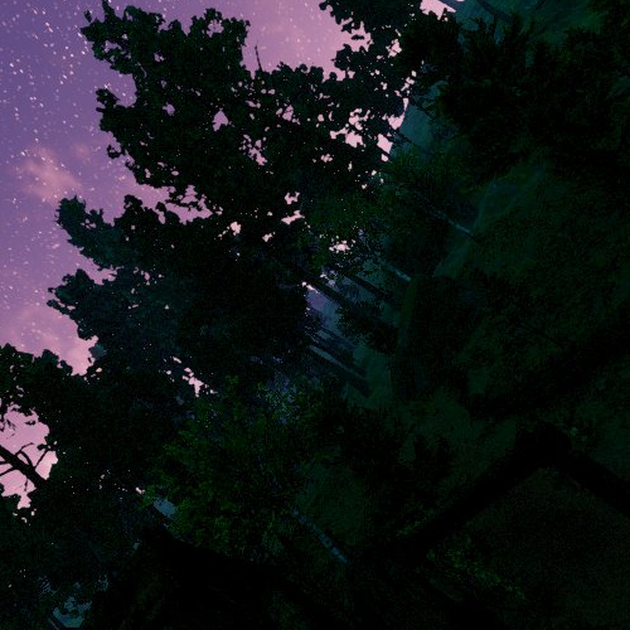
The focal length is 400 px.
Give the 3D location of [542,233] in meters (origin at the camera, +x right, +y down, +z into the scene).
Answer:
(14.30, -5.09, 25.32)

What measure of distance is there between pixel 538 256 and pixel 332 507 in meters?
21.7

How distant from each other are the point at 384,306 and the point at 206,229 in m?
35.3

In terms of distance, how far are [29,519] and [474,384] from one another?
177 feet

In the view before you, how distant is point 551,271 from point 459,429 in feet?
32.5

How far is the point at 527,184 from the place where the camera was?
38.3 meters

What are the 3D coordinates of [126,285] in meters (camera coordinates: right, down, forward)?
(-37.13, -5.75, 79.22)

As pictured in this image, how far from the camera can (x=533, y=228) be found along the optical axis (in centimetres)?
2665

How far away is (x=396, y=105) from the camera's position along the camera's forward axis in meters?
65.8

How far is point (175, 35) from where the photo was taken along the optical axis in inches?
1939

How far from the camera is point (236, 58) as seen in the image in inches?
1729

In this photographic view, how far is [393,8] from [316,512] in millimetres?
64995

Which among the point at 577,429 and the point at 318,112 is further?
the point at 318,112

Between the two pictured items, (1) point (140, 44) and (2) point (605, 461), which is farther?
(1) point (140, 44)

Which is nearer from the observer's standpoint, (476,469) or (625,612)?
(625,612)

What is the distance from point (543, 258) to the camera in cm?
2346

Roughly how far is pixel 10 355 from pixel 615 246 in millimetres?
51723

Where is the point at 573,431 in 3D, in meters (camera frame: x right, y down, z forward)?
(6.45, 2.92, 10.13)

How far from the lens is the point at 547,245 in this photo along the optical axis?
938 inches

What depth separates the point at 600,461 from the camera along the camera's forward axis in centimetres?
974

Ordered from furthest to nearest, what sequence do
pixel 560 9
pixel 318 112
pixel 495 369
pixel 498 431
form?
pixel 318 112
pixel 560 9
pixel 495 369
pixel 498 431

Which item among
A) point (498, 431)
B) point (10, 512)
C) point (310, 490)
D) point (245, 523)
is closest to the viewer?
point (498, 431)

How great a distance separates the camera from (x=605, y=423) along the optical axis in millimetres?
10310
